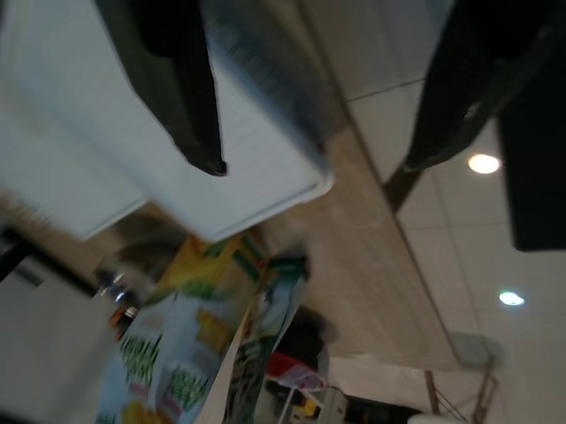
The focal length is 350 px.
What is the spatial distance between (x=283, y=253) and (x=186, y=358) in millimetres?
166

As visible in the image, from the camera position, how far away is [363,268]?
1.324ft

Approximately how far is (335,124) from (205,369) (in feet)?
0.811

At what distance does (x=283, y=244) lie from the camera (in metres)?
0.418

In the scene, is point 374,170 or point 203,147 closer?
point 203,147

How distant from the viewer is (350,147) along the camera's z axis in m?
0.281

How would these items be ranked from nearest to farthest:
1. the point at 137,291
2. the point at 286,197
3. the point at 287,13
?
the point at 287,13
the point at 286,197
the point at 137,291

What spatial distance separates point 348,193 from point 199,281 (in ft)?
0.593

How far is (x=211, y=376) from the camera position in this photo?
329mm

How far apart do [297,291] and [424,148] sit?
0.323m

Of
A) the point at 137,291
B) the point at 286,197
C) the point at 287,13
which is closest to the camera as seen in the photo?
the point at 287,13

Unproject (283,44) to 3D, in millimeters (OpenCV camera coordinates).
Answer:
(0, -116, 235)

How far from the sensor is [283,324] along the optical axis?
0.386m

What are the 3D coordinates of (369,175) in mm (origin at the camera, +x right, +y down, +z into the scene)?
(72, -35, 296)

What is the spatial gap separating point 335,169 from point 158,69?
0.821 ft

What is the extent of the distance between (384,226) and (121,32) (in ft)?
1.010

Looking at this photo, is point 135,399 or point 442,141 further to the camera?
point 135,399

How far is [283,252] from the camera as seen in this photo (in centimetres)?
43.0

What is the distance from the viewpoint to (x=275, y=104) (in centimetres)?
24.9

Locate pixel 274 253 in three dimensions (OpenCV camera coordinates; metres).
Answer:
(-0.011, 0.046, 0.439)

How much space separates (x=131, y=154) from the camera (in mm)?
336

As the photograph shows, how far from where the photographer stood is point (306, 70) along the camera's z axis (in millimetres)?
244

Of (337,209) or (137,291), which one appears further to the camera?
(137,291)
